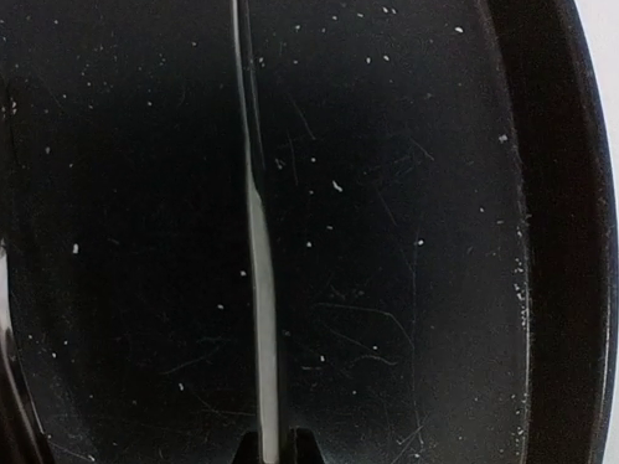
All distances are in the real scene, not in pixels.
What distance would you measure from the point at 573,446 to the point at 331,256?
0.310 ft

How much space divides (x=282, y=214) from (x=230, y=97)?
33 millimetres

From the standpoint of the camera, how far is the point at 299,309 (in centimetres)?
10.9

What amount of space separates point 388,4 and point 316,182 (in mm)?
56

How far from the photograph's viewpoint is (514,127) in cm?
11.1

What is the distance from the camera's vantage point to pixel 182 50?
0.104 metres

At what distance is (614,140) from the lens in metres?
0.116

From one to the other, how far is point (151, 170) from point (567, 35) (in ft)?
0.378

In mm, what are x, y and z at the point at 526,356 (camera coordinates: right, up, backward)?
(66, -37, -114)

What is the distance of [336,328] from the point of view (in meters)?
0.110

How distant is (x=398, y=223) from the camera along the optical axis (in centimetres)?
11.0

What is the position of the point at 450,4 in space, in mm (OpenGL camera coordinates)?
(42, 67, -109)

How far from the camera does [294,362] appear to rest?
10.9 centimetres

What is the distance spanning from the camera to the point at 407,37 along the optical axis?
108mm

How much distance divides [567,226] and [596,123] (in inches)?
1.12

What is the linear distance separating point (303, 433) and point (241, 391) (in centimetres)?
2.6

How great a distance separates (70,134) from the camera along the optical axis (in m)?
0.103

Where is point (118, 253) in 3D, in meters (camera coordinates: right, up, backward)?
(-0.050, -0.006, -0.105)
